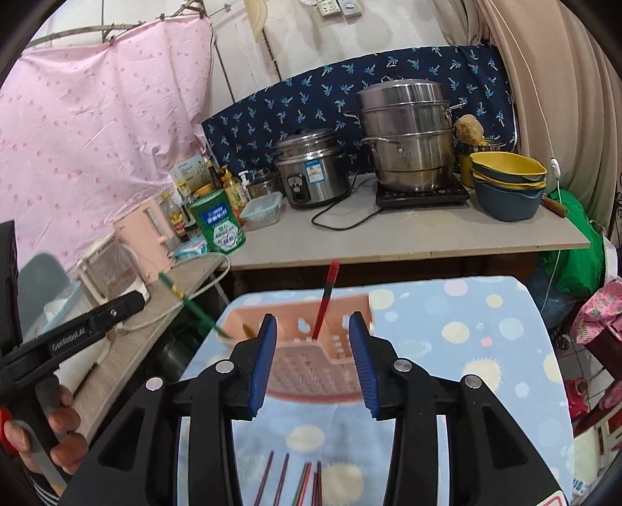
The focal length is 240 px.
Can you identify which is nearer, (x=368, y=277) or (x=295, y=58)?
(x=368, y=277)

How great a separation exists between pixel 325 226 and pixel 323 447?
0.552 m

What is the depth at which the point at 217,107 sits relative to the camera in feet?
3.426

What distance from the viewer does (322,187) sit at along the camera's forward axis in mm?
784

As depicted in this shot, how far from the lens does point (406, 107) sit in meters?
0.480

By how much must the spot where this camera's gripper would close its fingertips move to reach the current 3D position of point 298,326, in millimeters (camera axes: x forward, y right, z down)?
(182, -20, 50)

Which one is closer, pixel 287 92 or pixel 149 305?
pixel 149 305

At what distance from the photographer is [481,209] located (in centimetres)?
55.1

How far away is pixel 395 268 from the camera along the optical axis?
0.573 metres

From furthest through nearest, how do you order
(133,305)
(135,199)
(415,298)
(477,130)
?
(135,199) > (477,130) > (415,298) > (133,305)

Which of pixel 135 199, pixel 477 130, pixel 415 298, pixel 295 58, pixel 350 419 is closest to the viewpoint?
pixel 350 419

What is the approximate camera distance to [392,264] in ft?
1.842

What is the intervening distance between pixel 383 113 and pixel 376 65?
1.349 feet

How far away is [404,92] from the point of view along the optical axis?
1.501ft

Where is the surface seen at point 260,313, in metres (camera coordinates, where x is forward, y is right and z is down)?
(0.310, -0.069, 0.069)

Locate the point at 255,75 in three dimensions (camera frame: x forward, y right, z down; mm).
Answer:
(904, -280, -917)

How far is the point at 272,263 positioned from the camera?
61.3cm

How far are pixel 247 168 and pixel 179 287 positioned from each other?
2.648 ft

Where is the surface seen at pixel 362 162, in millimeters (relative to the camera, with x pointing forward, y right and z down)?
(982, 217, -433)

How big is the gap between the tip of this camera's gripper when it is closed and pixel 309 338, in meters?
0.198

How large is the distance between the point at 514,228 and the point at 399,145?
0.369 metres

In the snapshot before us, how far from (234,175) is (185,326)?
0.835m

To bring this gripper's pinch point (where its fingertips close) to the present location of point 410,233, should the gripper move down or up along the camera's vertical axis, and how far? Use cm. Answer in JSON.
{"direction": "up", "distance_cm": 10.5}

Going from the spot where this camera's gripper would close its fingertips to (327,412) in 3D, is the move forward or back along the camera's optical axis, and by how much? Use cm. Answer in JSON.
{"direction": "forward", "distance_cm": 15.7}

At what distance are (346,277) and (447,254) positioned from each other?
0.869ft

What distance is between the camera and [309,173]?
754 mm

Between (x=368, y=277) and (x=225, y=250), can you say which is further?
(x=225, y=250)
